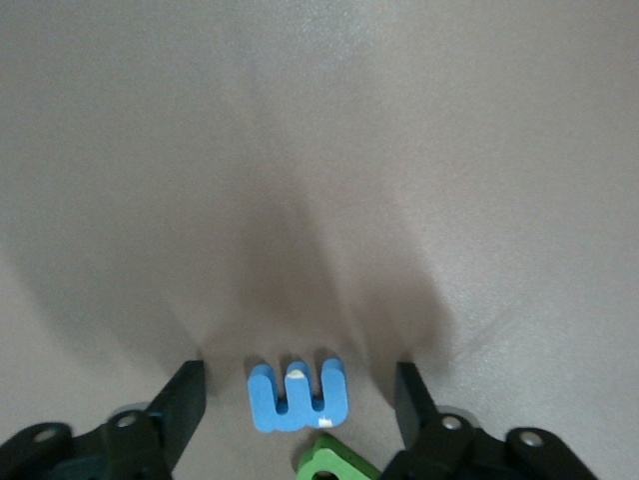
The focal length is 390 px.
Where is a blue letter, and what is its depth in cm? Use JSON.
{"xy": [297, 397], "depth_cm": 14.3}
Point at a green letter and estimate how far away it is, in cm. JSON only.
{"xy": [334, 465], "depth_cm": 14.6}
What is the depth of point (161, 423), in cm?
11.8
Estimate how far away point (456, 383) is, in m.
0.146
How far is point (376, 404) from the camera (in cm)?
14.9
